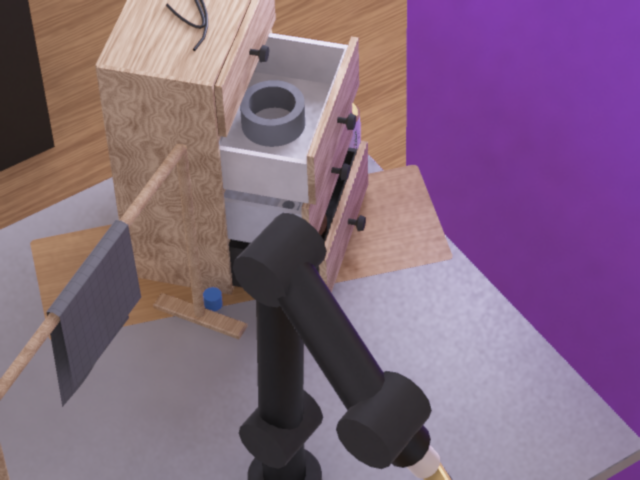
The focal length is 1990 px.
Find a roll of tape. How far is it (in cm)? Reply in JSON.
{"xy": [273, 127], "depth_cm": 315.7}
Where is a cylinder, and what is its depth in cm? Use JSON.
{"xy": [212, 299], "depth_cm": 326.5}
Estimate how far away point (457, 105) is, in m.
3.674
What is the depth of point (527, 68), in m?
3.385
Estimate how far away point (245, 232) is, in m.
3.199
